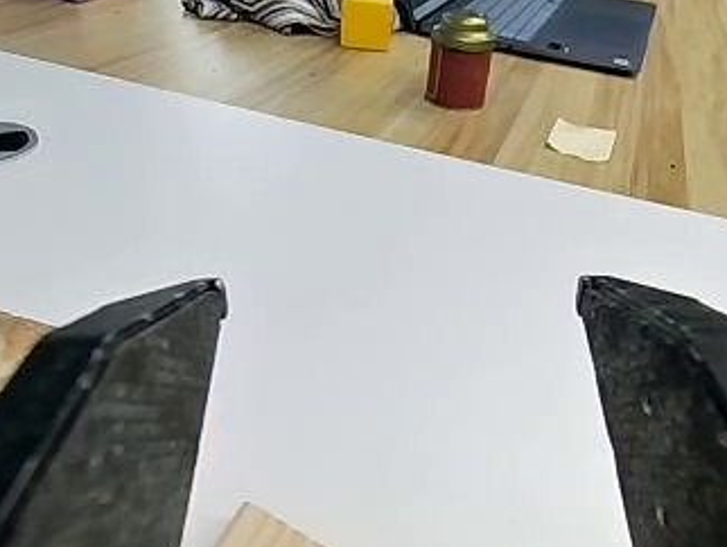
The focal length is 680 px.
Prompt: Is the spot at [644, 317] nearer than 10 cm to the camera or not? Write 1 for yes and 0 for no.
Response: 1

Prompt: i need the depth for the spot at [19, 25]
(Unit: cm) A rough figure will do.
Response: 67 cm

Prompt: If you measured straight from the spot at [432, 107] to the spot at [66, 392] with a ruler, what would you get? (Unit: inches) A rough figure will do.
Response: 21 in

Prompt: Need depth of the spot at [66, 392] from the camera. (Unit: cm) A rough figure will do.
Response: 6 cm

